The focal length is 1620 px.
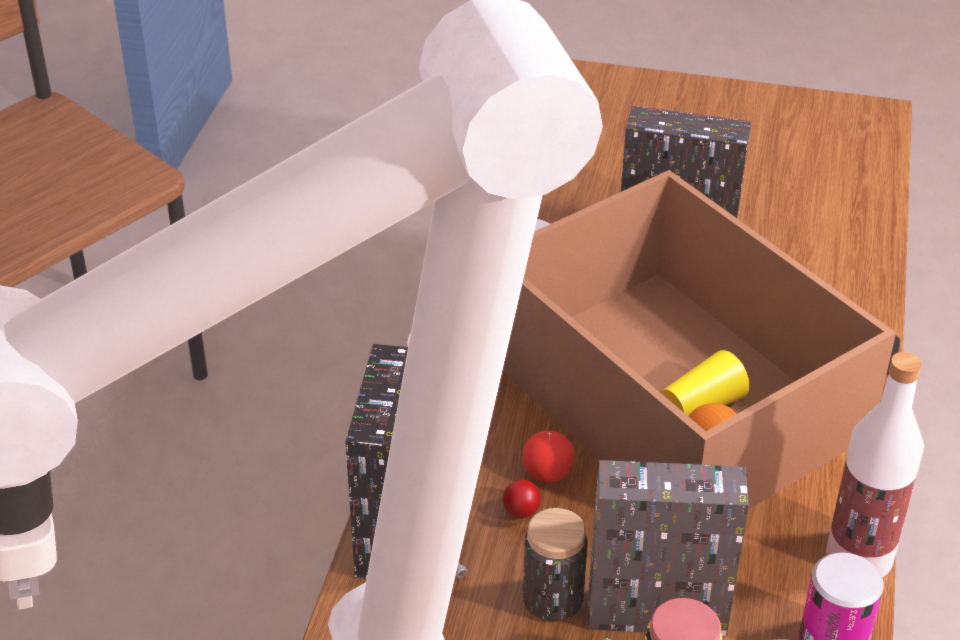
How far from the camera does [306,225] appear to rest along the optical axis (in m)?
1.171

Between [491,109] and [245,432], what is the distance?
1.932 m

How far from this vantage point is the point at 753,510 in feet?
6.247

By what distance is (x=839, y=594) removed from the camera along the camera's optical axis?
1.669 m

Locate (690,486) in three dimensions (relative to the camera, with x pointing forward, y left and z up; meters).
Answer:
(1.644, -0.214, -0.169)

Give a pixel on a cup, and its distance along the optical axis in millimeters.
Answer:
(709, 383), 1981 millimeters

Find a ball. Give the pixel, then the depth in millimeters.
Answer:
(521, 499), 1863 millimeters

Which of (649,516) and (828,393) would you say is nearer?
(649,516)

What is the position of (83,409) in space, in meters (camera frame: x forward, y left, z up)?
(3.014, 0.740, -0.167)

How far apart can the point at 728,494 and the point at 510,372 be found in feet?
1.616

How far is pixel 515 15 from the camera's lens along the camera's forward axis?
1.180 m

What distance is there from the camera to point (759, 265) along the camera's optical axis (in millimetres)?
2035

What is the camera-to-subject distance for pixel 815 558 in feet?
6.066

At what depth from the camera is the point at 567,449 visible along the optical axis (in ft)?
6.265

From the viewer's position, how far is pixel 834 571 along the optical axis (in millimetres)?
1692

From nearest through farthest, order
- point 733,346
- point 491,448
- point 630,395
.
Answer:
1. point 630,395
2. point 491,448
3. point 733,346

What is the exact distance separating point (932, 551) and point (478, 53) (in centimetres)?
188.3

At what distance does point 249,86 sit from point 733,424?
233.3 centimetres

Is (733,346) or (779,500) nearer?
(779,500)
